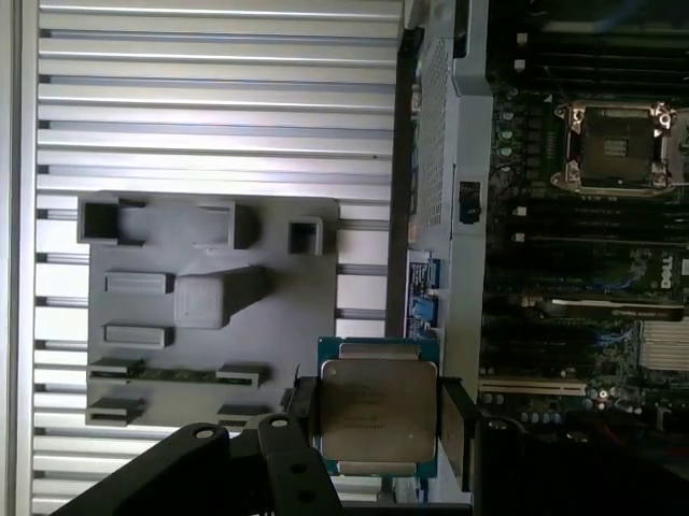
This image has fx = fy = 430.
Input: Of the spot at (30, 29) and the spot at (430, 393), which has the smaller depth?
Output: spot at (430, 393)
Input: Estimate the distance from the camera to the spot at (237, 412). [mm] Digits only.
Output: 360
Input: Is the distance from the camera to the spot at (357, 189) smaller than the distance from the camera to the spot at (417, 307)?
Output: no
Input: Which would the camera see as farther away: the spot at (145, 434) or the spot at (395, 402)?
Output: spot at (145, 434)
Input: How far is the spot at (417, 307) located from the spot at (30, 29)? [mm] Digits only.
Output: 418
